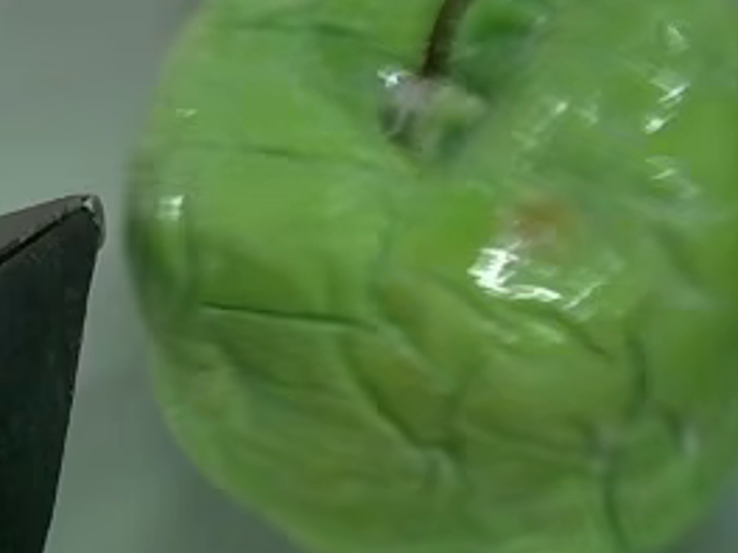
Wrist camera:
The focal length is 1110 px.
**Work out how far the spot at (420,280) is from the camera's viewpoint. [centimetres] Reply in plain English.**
Judging by eye, the spot at (420,280) is 8.6 centimetres from the camera.

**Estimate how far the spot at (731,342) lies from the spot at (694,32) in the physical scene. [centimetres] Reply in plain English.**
The spot at (731,342) lies at a distance from the spot at (694,32) of about 2.7 centimetres.

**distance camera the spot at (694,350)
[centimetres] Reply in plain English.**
The spot at (694,350) appears at a camera distance of 9.0 centimetres.

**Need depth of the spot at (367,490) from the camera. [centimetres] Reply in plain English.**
Seen from the camera, the spot at (367,490) lies at a depth of 9.6 centimetres.

